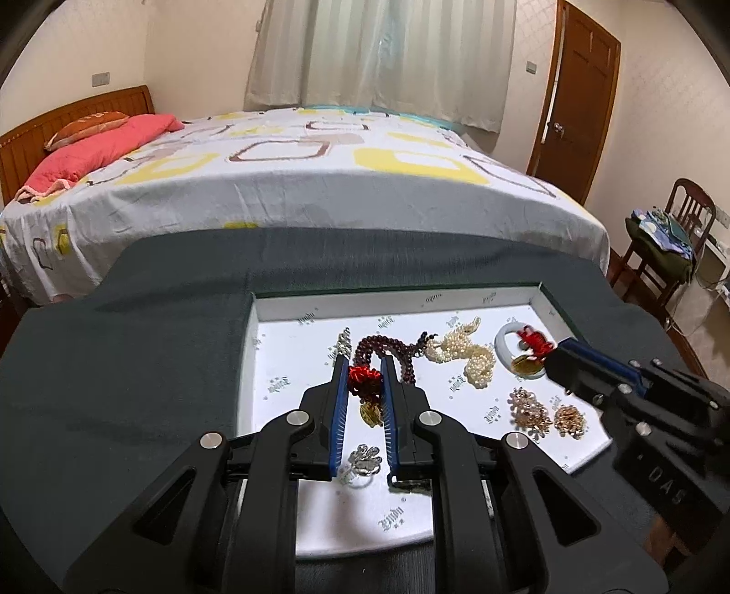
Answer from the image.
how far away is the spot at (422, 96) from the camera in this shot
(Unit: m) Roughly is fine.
~1.37 m
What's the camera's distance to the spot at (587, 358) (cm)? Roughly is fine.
~10 cm
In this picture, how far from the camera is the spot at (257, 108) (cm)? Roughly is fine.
~140 cm
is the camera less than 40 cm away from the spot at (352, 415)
Yes
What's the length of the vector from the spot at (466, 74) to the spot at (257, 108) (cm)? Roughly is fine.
~134 cm
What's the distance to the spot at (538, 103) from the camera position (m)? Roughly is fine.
~1.42 m
